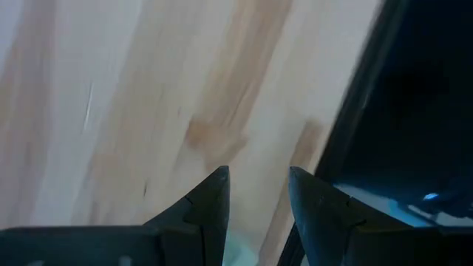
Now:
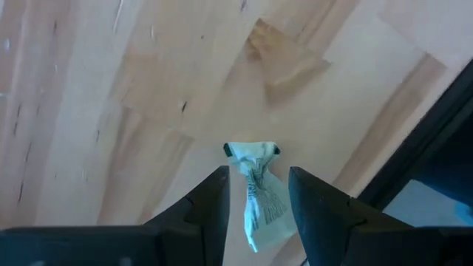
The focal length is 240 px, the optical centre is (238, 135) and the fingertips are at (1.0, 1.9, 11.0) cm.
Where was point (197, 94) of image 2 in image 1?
[154, 178]
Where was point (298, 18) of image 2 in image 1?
[221, 111]
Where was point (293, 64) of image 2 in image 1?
[222, 143]
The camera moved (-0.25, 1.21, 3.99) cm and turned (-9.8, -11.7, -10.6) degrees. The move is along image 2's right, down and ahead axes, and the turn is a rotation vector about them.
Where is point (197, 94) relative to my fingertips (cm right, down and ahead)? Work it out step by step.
In image 1: (154, 178)
Lens distortion: small
Corrected for the turn = (154, 178) rotated by (9.8, 11.7, 10.6) degrees = (204, 125)
Parallax in y = 125 - 94 = 31 px
Pixels from centre = 125 - 135 = -10 px
Depth = (focal length * move down - pixels from centre * move ahead) / parallax = (240 * 1.21 - (-10) * 3.99) / 31 = (290.4 - (-39.9)) / 31 = 330.3 / 31 = 10.7 cm
Right of the camera = (x - centre x) * depth / focal length = (197 - 238) * 10.7 / 240 = -1.8 cm
Down from the camera = (y - centre y) * depth / focal length = (94 - 135) * 10.7 / 240 = -1.8 cm
From the fingertips = (right, down, depth) - fingertips = (-1.8, -1.8, 10.7) - (1.0, 1.9, 11.0) = (-2.8, -3.7, -0.3) cm
Would closing now pinch that exact spot? no
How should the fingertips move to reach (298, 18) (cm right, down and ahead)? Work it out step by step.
In image 1: (221, 111)
Lens distortion: small
Corrected for the turn = (221, 111) rotated by (9.8, 11.7, 10.6) degrees = (279, 70)
Parallax in y = 70 - 18 = 52 px
Pixels from centre = 70 - 135 = -65 px
Depth = (focal length * move down - pixels from centre * move ahead) / parallax = (240 * 1.21 - (-65) * 3.99) / 52 = (290.4 - (-259.35)) / 52 = 549.75 / 52 = 10.6 cm
Right of the camera = (x - centre x) * depth / focal length = (298 - 238) * 10.6 / 240 = 2.6 cm
Down from the camera = (y - centre y) * depth / focal length = (18 - 135) * 10.6 / 240 = -5.2 cm
From the fingertips = (right, down, depth) - fingertips = (2.6, -5.2, 10.6) - (1.0, 1.9, 11.0) = (1.6, -7.1, -0.4) cm
Would closing now pinch that exact spot? no
